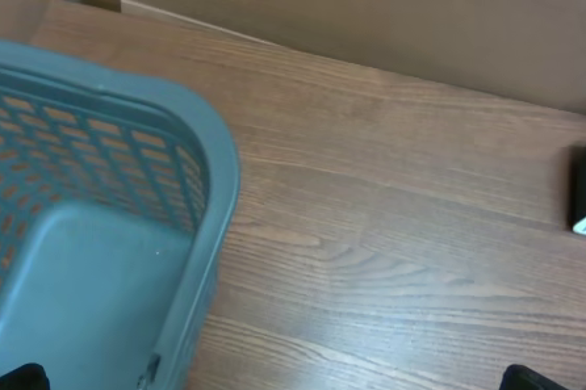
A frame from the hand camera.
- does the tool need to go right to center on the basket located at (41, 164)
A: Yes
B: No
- B
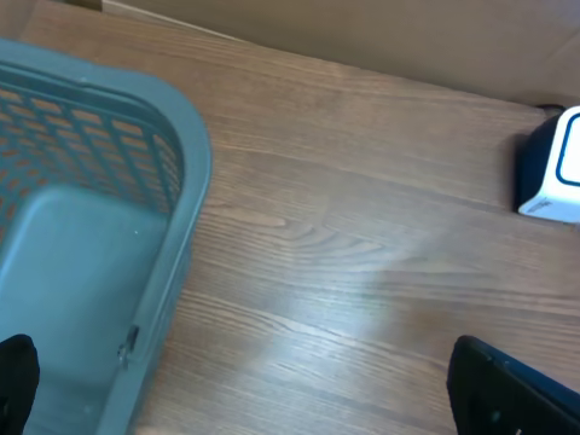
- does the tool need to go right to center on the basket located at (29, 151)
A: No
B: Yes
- A
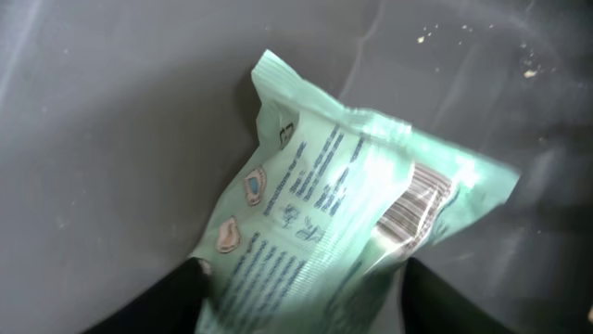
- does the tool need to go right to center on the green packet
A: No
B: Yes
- B
